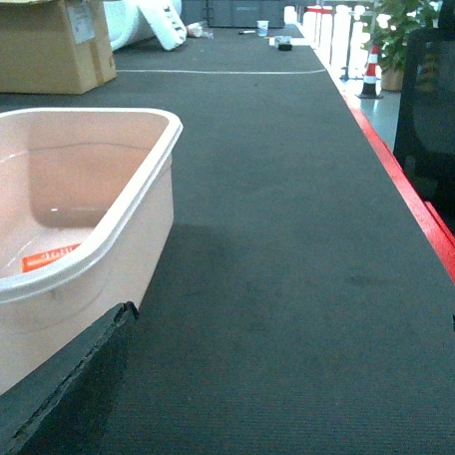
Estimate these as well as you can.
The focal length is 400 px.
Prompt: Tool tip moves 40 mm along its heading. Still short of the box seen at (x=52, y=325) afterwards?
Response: Yes

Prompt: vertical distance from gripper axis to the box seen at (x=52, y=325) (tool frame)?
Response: Down 112 mm

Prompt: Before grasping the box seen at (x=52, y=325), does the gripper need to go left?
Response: Yes

